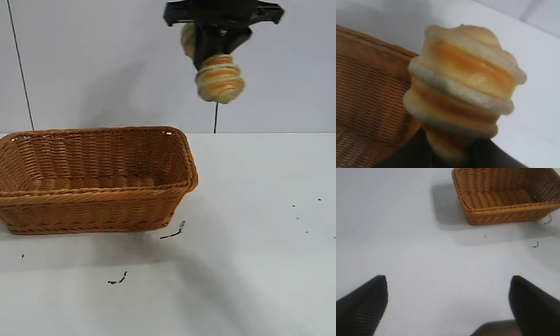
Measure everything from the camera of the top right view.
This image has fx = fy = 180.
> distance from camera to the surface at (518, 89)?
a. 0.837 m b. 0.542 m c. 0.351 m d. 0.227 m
c
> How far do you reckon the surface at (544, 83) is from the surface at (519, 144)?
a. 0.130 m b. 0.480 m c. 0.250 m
a
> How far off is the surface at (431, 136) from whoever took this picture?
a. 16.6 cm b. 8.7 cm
b
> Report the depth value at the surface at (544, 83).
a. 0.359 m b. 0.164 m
a
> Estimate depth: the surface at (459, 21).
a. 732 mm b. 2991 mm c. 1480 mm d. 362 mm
d
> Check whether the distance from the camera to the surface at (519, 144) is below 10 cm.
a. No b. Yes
a
